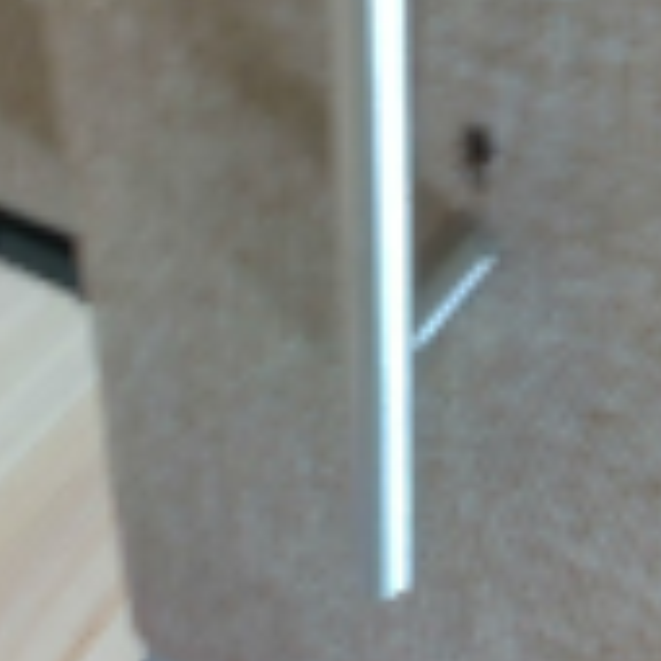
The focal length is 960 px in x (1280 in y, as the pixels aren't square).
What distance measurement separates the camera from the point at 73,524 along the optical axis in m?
0.618

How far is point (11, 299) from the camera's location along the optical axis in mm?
534

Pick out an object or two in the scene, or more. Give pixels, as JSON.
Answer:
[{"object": "clench", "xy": [377, 198]}]

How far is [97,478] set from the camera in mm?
631

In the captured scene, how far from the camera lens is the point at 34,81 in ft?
1.304

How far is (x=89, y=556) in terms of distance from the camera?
63.9 centimetres

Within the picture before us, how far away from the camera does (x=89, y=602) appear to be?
25.46 inches
